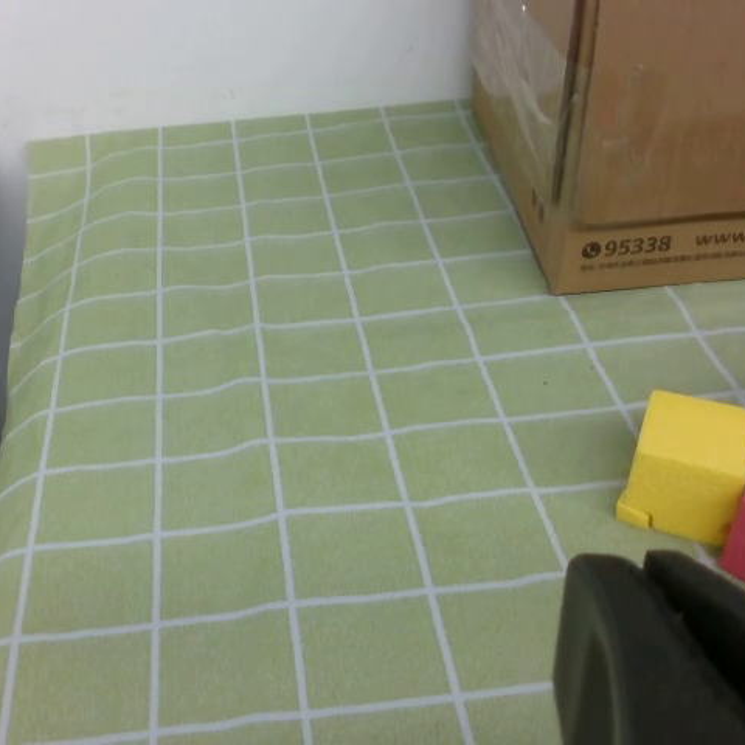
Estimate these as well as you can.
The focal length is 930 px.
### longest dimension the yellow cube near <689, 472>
5.0 cm

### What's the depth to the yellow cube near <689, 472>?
31.8 cm

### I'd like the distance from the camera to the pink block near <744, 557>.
31.5 cm

